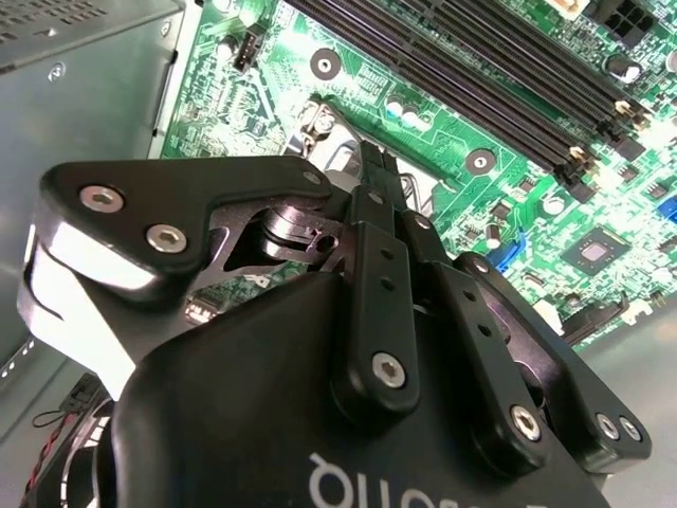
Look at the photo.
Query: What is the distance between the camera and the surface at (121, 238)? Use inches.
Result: 2.8
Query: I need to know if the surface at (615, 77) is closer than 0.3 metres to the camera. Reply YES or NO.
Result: YES
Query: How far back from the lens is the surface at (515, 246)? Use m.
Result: 0.182
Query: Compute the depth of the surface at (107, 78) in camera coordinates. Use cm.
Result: 13.6
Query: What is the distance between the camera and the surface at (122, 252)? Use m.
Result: 0.070
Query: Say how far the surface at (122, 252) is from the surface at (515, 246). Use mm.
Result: 160
